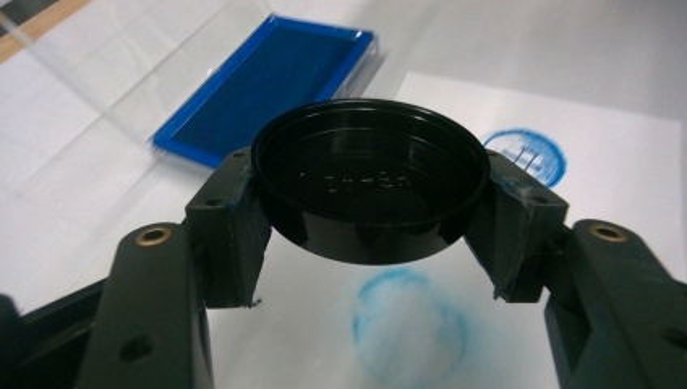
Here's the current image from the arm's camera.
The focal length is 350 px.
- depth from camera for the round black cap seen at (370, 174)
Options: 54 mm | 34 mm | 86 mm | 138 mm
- 86 mm
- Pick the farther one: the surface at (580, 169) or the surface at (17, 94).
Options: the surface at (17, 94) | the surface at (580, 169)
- the surface at (17, 94)
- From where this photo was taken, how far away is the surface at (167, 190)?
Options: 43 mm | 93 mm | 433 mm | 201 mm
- 201 mm
